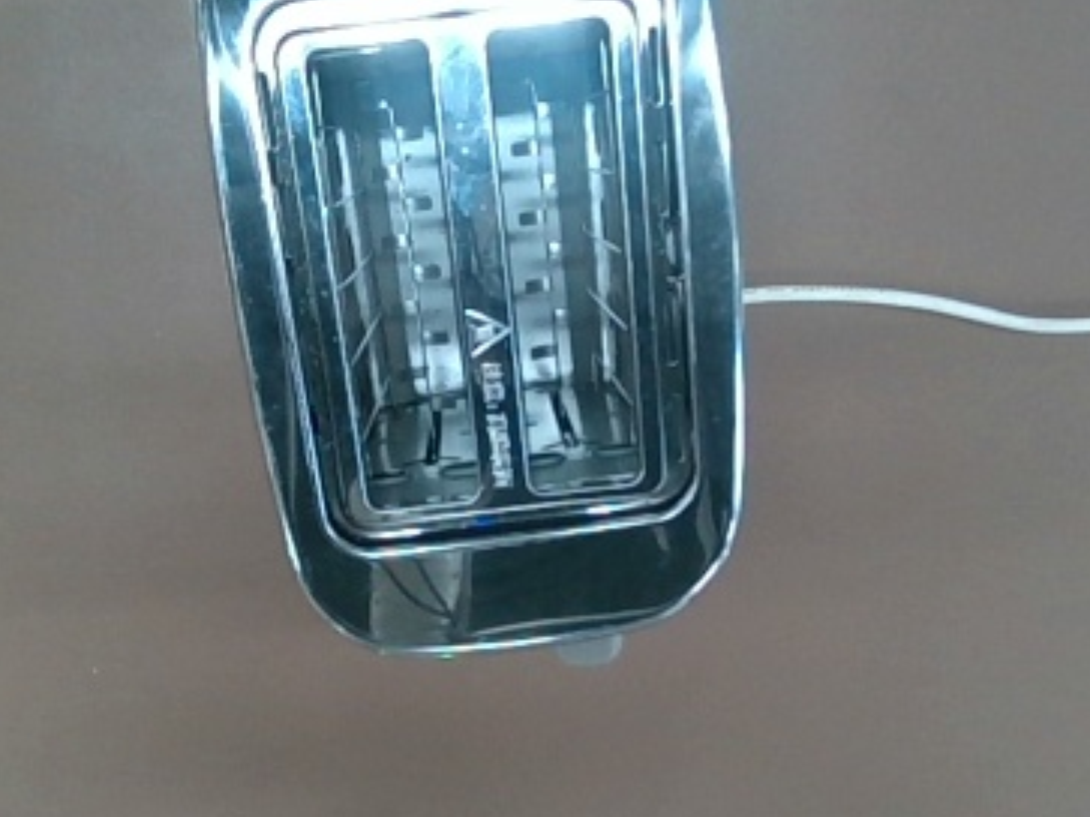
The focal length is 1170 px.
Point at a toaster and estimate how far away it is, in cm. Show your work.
Location: (466, 229)
Opposite edges: (228, 260), (733, 201)
Size in the image = √((733 − 228)² + (260 − 201)²) = 508 px
Real size ≈ 15.0 cm
Depth = focal length × real size / size in the image = 1170 × 15.0 / 508 = 34.5 cm
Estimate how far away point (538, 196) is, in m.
0.407
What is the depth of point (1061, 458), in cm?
55.4
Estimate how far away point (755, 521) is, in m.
0.562
